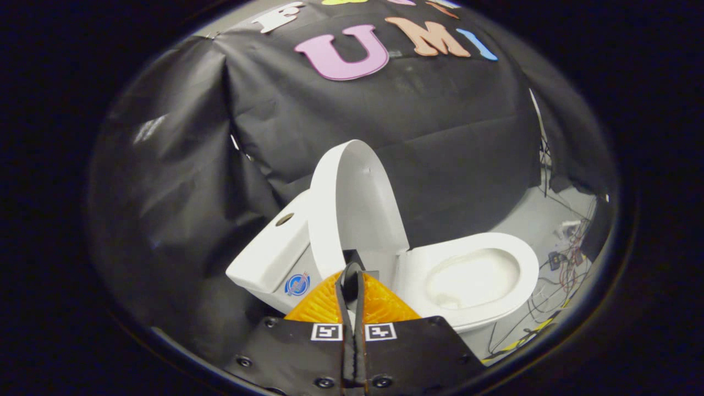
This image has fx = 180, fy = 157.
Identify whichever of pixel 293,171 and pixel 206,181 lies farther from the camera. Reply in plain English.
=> Measured from the camera, the farther of pixel 293,171 and pixel 206,181 is pixel 293,171.
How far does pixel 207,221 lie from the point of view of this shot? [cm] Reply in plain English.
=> The range from the camera to pixel 207,221 is 28.9 cm.
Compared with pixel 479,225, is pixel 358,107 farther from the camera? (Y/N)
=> N
